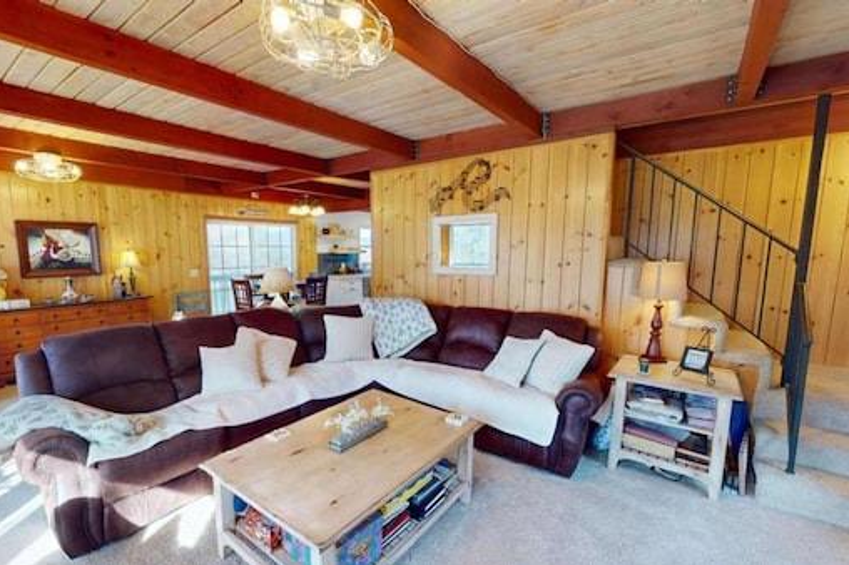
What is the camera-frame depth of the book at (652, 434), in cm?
243.2
